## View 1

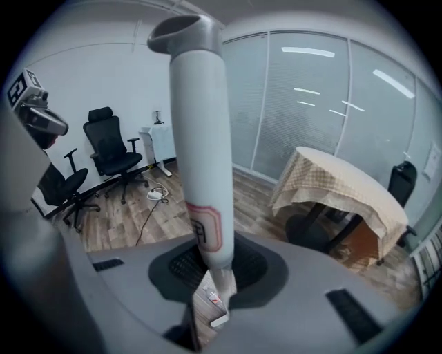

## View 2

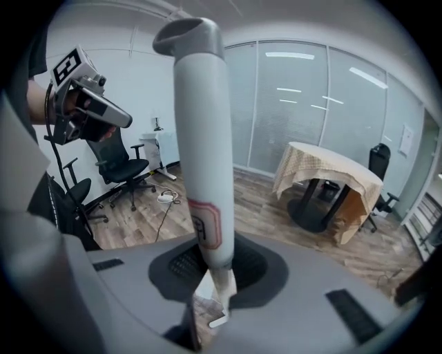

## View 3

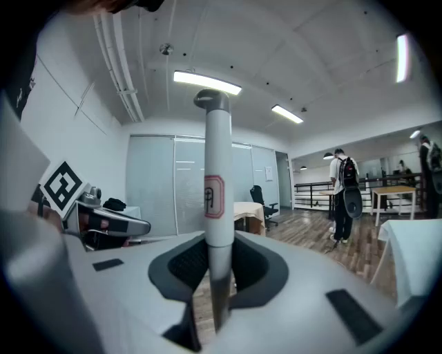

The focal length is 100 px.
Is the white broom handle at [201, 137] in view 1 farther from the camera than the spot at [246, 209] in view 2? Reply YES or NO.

NO

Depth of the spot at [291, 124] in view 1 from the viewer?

around 1124 mm

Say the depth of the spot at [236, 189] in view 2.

around 1479 mm

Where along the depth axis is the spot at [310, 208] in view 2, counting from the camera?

around 1108 mm

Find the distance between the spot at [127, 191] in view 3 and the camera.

around 1762 mm

